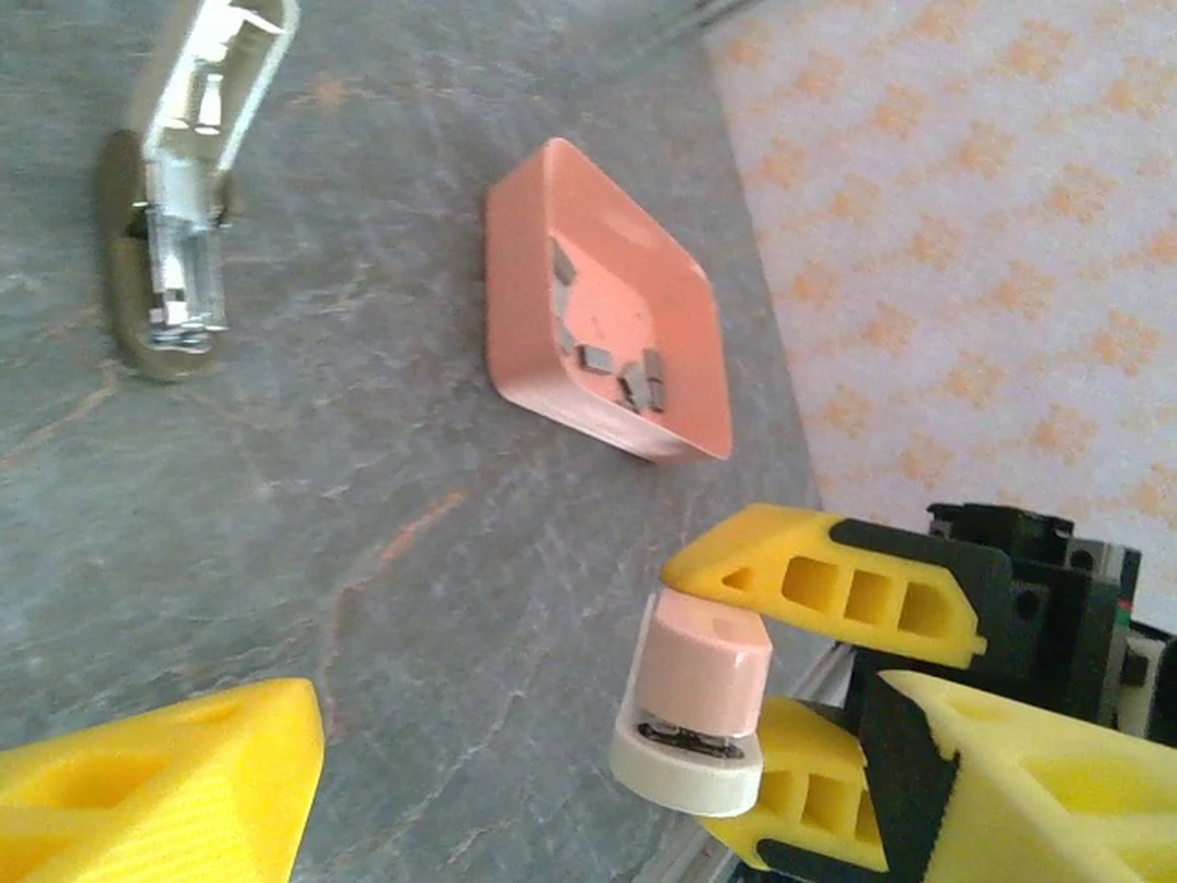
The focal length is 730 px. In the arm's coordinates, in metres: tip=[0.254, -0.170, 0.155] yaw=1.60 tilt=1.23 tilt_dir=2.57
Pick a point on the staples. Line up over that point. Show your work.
Staples: pixel (604, 359)
Where the gripper would land: (69, 743)
Offset right in the image ≈ 0.215 m
Offset up in the image ≈ 0.209 m
Image right, in the arm's axes = (cos(yaw), sin(yaw)) = (cos(1.60), sin(1.60)) = (-0.029, 1.000)
Image up, in the arm's axes = (-sin(yaw), cos(yaw)) = (-1.000, -0.029)
Move = offset right × image right + offset up × image up = 0.215 × (-0.029, 1.000) + 0.209 × (-1.000, -0.029) = (-0.215, 0.209) m
Goal = tip + move = (0.254, -0.170) + (-0.215, 0.209) = (0.039, 0.039) m
Length of the move = √((-0.215)² + 0.209²) = 0.300 m
Lined up already (within 0.02 m)? 0.300 ≥ 0.02, so no
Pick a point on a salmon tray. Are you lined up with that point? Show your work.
Salmon tray: pixel (525, 276)
Where the gripper would land: (69, 743)
Offset right in the image ≈ 0.119 m
Offset up in the image ≈ 0.196 m
Image right, in the arm's axes = (cos(yaw), sin(yaw)) = (cos(1.60), sin(1.60)) = (-0.029, 1.000)
Image up, in the arm's axes = (-sin(yaw), cos(yaw)) = (-1.000, -0.029)
Move = offset right × image right + offset up × image up = 0.119 × (-0.029, 1.000) + 0.196 × (-1.000, -0.029) = (-0.199, 0.113) m
Goal = tip + move = (0.254, -0.170) + (-0.199, 0.113) = (0.055, -0.057) m
Length of the move = √((-0.199)² + 0.113²) = 0.229 m
Lined up (within 0.02 m)? 0.229 ≥ 0.02, so no
